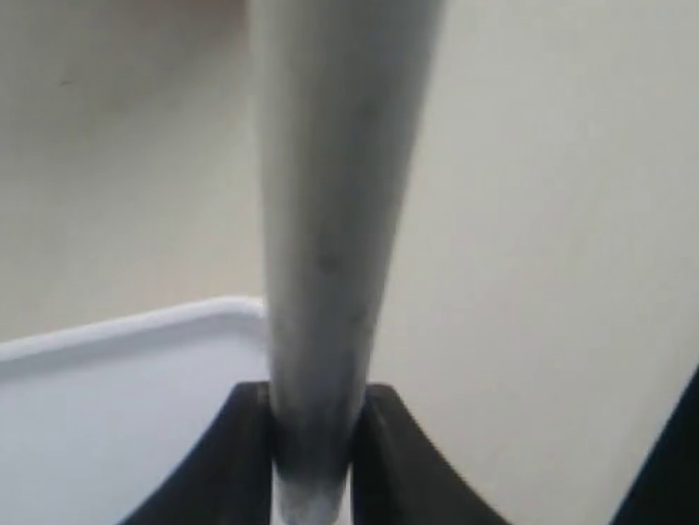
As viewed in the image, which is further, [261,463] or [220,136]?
[220,136]

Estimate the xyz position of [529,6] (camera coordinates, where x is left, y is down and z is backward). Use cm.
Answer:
(-6.9, -9.8, -27.2)

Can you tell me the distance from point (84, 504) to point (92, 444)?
26 millimetres

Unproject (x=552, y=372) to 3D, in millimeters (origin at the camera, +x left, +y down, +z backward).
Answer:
(-85, 46, -302)

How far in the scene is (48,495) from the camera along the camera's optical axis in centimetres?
28.5

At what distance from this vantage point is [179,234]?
272 millimetres

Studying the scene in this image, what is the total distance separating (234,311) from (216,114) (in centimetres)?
7.6

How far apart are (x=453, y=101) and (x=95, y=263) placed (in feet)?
0.50

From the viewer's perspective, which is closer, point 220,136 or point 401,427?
point 401,427

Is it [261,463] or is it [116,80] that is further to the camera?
[116,80]

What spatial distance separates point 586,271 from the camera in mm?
295

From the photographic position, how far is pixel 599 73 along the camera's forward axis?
0.28 m

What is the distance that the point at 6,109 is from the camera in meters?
0.25

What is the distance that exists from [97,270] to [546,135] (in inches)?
7.31

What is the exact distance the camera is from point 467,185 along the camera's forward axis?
0.924ft

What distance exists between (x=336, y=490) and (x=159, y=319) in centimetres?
16.4

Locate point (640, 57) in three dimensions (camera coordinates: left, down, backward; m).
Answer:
(-0.114, -0.081, -0.281)

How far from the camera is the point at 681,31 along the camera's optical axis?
28.2 cm

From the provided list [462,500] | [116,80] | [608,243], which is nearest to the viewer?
[462,500]

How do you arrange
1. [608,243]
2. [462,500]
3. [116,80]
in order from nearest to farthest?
1. [462,500]
2. [116,80]
3. [608,243]

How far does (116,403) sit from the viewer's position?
28.1 cm

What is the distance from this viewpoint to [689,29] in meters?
0.28

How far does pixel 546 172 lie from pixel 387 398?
198mm
